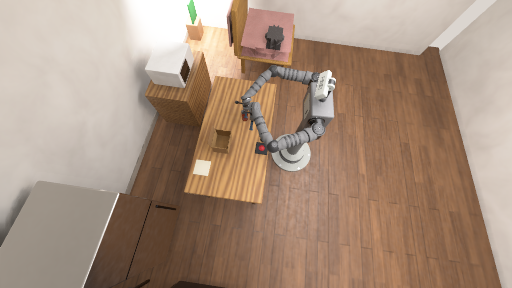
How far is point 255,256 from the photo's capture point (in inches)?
89.21

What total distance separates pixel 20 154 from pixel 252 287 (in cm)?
228.8

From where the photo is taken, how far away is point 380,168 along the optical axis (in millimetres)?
2714

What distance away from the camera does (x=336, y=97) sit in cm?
311.3

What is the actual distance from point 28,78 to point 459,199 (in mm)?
4500

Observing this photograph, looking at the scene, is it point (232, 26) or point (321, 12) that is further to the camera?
point (321, 12)

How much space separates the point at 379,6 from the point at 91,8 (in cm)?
350.5

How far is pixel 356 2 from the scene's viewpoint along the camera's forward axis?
2868 millimetres

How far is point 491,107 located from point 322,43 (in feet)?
8.227

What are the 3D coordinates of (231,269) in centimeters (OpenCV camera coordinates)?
(-27.5, 140.6, 221.0)

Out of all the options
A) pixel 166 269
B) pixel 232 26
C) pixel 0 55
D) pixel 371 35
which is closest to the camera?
pixel 0 55

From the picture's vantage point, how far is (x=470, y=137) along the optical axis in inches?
111.08

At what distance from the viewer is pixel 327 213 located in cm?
247.0

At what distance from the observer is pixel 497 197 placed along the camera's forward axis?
2412 mm

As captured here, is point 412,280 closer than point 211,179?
No

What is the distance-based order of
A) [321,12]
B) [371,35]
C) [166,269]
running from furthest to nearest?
[371,35], [321,12], [166,269]

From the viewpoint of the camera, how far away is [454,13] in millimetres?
2822

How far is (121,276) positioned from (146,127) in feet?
5.779

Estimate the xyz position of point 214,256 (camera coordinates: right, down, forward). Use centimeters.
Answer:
(-47.3, 128.3, 224.9)

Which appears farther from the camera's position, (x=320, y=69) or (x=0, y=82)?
(x=320, y=69)

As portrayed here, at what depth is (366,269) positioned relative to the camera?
2264 mm

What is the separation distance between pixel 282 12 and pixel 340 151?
88.20 inches

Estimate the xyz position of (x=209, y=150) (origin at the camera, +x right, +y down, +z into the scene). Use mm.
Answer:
(-445, 62, 1889)
